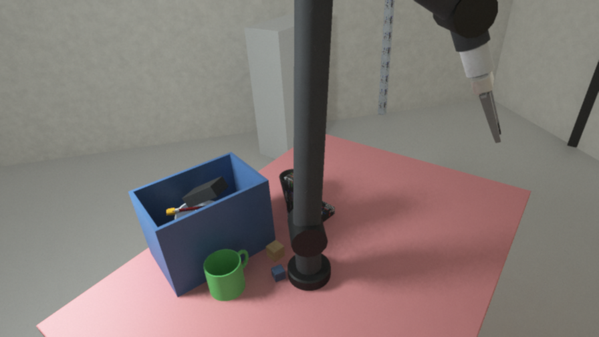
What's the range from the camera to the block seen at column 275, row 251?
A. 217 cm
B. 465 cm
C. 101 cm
C.
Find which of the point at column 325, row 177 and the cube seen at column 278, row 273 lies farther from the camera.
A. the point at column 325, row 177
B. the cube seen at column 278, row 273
A.
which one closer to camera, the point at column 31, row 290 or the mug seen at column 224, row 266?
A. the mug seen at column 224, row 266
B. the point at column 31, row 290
A.
